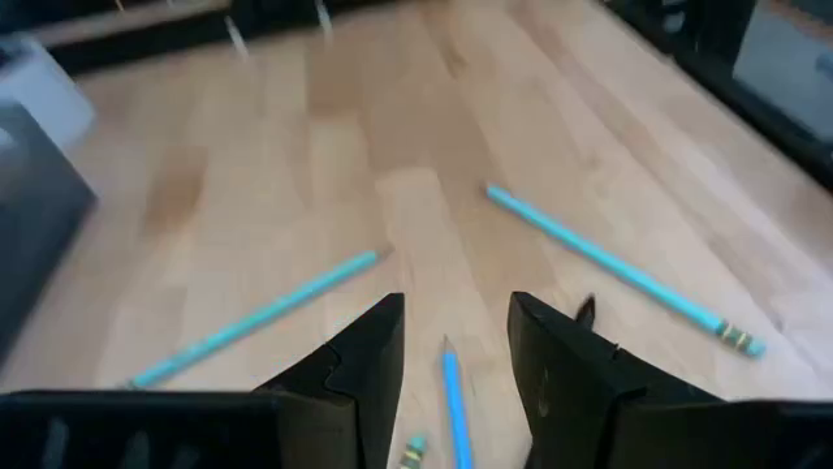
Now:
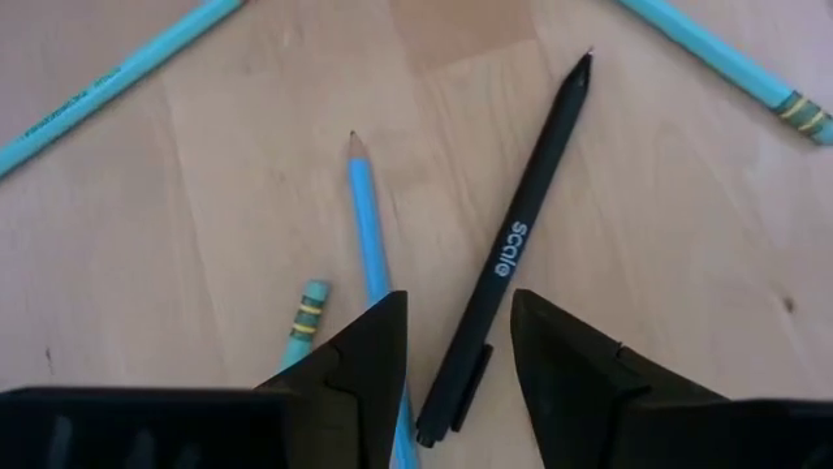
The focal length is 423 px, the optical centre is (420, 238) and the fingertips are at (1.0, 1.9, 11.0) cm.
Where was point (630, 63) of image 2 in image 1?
[620, 307]
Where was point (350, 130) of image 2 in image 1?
[443, 333]
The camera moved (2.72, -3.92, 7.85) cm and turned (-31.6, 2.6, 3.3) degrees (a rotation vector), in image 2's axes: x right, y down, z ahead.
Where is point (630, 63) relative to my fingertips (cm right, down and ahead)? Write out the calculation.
In image 1: (620, 307)
Lens distortion: small
With the camera's turn undone = (620, 307) rotated by (31.6, -2.6, -3.3) degrees = (607, 53)
Parallax in x = 607 - 630 = -23 px
Pixels from centre = 607 - 420 = 187 px
Depth = (focal length × move right - pixels from centre × move ahead) / parallax = (423 × 2.72 - 187 × 7.85) / (-23) = (1150.56 - 1467.95) / (-23) = -317.39 / (-23) = 13.8 cm
Right of the camera = (x - centre x) × depth / focal length = (630 - 420) × 13.8 / 423 = 6.9 cm
Down from the camera = (y - centre y) × depth / focal length = (63 - 238) × 13.8 / 423 = -5.7 cm
From the fingertips = (right, down, depth) - fingertips = (6.9, -5.7, 13.8) - (1.0, 1.9, 11.0) = (5.9, -7.6, 2.8) cm
Would the fingertips close on that exact spot? no
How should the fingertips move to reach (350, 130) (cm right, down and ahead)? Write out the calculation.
In image 1: (443, 333)
Lens distortion: small
With the camera's turn undone = (443, 333) rotated by (31.6, -2.6, -3.3) degrees = (422, 92)
Parallax in x = 422 - 350 = 72 px
Pixels from centre = 422 - 420 = 2 px
Depth = (focal length × move right - pixels from centre × move ahead) / parallax = (423 × 2.72 - 2 × 7.85) / 72 = (1150.56 - 15.7) / 72 = 1134.86 / 72 = 15.8 cm
Right of the camera = (x - centre x) × depth / focal length = (350 - 420) × 15.8 / 423 = -2.6 cm
Down from the camera = (y - centre y) × depth / focal length = (130 - 238) × 15.8 / 423 = -4.0 cm
From the fingertips = (right, down, depth) - fingertips = (-2.6, -4.0, 15.8) - (1.0, 1.9, 11.0) = (-3.6, -5.9, 4.8) cm
Would the fingertips close on that exact spot? no
